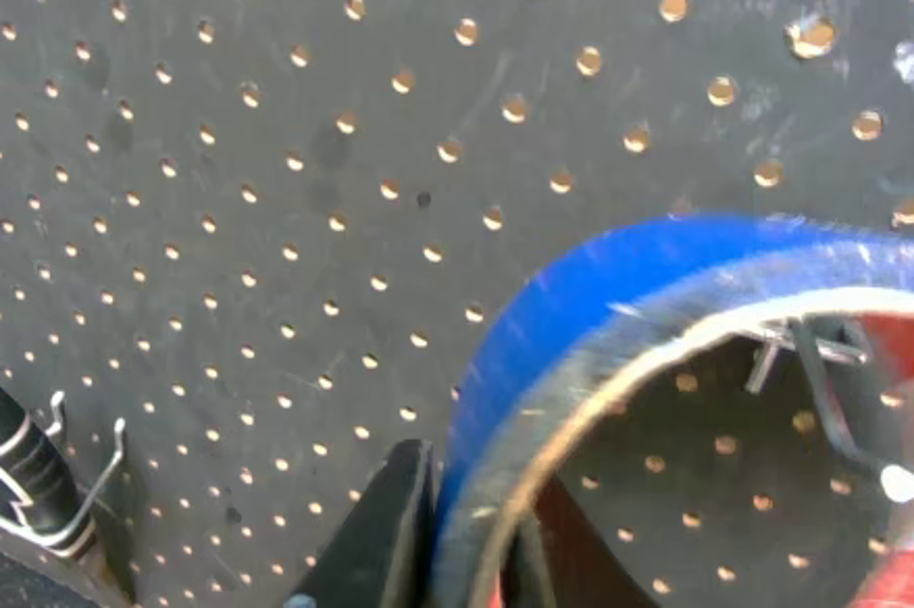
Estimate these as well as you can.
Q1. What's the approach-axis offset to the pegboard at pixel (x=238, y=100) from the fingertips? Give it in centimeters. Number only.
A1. 9.4

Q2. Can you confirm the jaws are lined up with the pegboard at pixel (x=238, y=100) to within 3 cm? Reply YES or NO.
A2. NO

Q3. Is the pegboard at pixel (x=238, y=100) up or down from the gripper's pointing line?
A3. up

